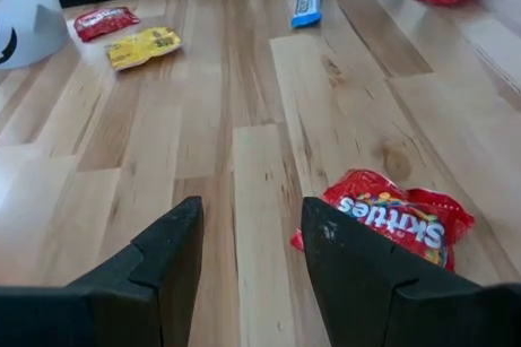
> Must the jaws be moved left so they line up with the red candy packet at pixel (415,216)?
No.
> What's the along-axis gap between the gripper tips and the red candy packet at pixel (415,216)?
7.8 cm.
